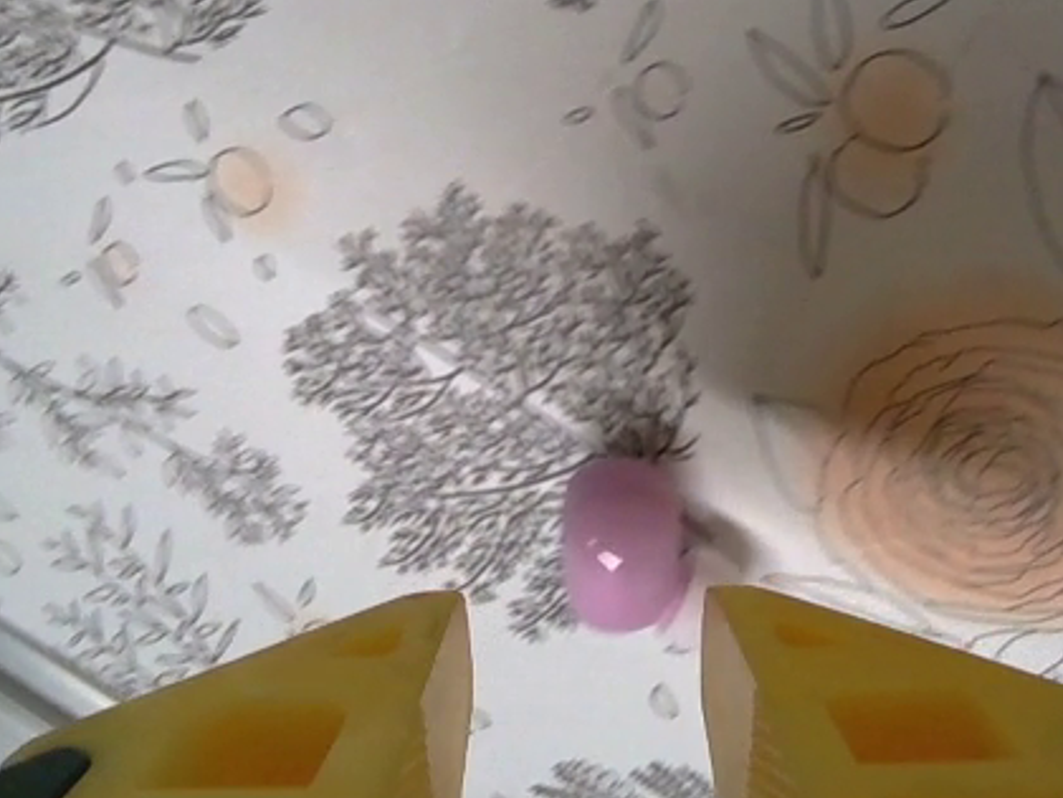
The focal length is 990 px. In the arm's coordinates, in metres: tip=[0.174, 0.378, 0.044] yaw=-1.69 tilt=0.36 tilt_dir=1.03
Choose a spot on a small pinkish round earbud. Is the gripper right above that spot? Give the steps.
Small pinkish round earbud: at (626, 568)
Where the gripper would land: (654, 499)
Error right in the image ~ -0.003 m
Error up in the image ~ -0.008 m
Image right, in the arm's axes = (cos(yaw), sin(yaw)) = (cos(-1.69), sin(-1.69)) = (-0.119, -0.993)
Image up, in the arm's axes = (-sin(yaw), cos(yaw)) = (0.993, -0.119)
Move = error right * image right + error up * image up = -0.003 * (-0.119, -0.993) + (-0.008) * (0.993, -0.119) = (-0.008, 0.004) m
Goal = tip + move = (0.174, 0.378) + (-0.008, 0.004) = (0.166, 0.382) m
Distance to move = sqrt((-0.008)**2 + 0.004**2) = 0.009 m
Lined up (within 0.02 m)? 0.009 < 0.02, so yes
